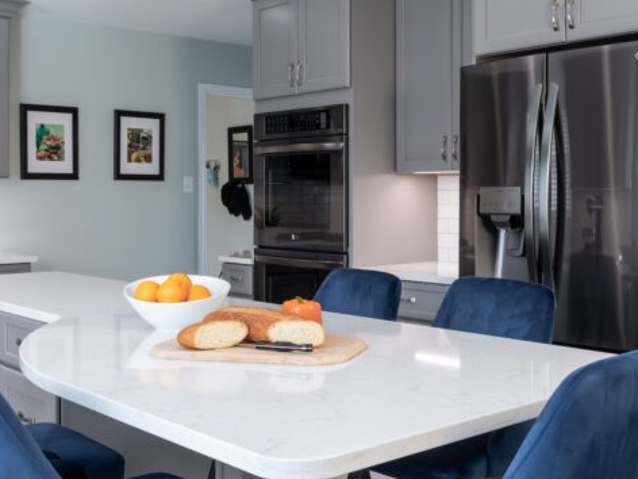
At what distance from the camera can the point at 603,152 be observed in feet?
9.29

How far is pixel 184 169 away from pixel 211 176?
90 cm

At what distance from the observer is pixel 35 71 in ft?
17.7

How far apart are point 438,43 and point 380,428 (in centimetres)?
307

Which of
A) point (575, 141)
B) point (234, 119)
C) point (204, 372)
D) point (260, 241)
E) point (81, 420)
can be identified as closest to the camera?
point (204, 372)

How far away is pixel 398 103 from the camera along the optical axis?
4.22 metres

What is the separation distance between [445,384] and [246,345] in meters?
0.48

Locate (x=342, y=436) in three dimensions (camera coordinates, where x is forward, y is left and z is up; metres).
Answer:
(1.16, -0.03, -0.27)

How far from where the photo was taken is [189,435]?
1.19m

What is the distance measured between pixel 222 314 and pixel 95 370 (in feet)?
1.21

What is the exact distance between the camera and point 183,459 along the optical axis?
2.33 m

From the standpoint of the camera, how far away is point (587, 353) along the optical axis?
1.84 metres

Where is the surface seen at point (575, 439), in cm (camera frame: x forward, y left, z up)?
(109, -34, -26)

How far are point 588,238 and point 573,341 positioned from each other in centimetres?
38

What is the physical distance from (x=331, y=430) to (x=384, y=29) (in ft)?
10.8

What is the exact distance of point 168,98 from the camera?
599 cm

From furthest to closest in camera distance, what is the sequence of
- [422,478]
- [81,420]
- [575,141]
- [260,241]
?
1. [260,241]
2. [575,141]
3. [81,420]
4. [422,478]

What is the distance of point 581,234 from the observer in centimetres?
292

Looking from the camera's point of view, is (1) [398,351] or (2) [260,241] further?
(2) [260,241]

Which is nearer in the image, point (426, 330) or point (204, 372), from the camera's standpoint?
point (204, 372)

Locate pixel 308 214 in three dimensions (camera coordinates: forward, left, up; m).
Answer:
(4.34, 0.05, 0.13)

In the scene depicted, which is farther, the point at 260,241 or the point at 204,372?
the point at 260,241

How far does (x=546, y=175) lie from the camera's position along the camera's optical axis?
299cm
